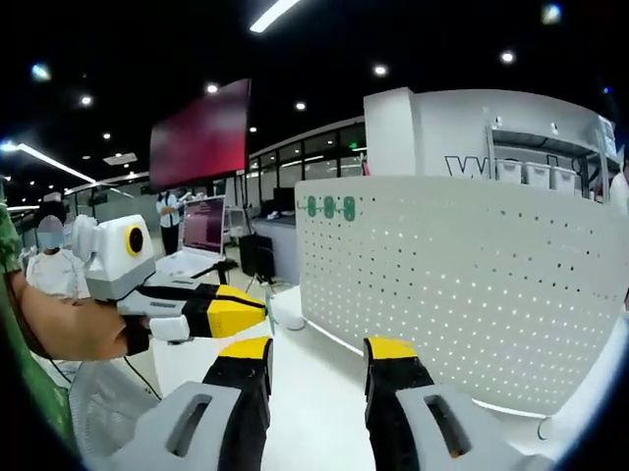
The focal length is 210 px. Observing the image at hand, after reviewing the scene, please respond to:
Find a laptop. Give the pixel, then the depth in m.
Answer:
[201, 235], 0.789 m

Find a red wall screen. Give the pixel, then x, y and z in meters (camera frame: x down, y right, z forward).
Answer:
(200, 134), at (-0.393, -0.429, 0.592)

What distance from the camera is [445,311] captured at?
0.859 ft

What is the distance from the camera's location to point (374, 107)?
233.9 cm

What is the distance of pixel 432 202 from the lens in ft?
0.837

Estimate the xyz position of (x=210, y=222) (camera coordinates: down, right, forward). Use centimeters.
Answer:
(-8.4, -43.4, 76.1)

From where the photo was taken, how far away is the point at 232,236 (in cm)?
460.4

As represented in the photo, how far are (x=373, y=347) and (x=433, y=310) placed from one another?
0.820ft

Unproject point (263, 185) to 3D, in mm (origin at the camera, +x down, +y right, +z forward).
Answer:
(-1584, -1505, 5494)

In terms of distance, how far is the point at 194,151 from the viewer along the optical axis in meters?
0.613

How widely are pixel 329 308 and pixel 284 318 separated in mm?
174

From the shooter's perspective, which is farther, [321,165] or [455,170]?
[321,165]

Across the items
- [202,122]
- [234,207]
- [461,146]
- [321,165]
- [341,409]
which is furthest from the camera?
[234,207]

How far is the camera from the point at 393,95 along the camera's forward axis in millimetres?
2097

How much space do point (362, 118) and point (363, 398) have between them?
153.65 inches

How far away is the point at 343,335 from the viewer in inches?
17.58

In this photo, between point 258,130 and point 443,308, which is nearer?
point 443,308

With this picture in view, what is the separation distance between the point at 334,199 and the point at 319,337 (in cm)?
33.5

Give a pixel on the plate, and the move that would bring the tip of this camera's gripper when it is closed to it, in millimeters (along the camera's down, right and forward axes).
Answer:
(472, 285), offset (3, 202, 99)

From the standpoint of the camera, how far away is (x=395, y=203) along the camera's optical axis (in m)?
0.300
